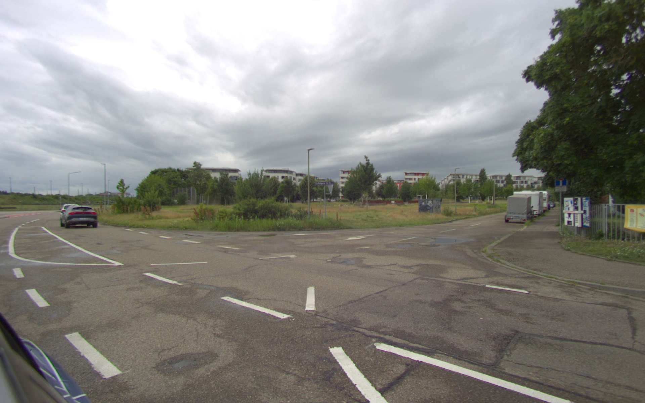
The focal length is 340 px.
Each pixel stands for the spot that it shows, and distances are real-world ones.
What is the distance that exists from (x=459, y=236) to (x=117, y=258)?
13649 mm

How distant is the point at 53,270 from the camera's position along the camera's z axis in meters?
7.88

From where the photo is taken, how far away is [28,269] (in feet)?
26.6

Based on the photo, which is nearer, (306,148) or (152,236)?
(152,236)

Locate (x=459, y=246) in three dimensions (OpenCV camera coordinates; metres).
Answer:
(5.05, 1.59, 11.88)

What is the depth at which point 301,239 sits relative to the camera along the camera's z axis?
48.2 ft

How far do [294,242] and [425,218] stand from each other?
746 inches

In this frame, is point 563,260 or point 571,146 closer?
point 563,260

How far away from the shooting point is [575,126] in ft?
36.8

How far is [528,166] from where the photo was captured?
528 inches

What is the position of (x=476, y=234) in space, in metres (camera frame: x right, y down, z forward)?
(7.48, 1.58, 15.79)

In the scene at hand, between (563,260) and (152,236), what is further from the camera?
(152,236)

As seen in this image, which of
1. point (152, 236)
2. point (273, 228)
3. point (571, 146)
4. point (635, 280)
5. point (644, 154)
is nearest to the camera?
point (635, 280)

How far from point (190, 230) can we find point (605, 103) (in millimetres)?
21303

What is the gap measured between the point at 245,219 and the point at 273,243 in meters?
9.62

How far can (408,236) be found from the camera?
15.8m

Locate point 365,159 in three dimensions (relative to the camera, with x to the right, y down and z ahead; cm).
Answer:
(592, -494, 4142)

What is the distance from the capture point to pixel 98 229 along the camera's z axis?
21770 millimetres

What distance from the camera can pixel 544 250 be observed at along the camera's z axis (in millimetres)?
9612

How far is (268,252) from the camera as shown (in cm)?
1084

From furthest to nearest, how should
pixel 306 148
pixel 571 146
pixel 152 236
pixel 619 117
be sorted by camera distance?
pixel 306 148
pixel 152 236
pixel 619 117
pixel 571 146

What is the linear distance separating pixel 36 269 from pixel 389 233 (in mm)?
13834

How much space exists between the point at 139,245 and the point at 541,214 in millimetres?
37424
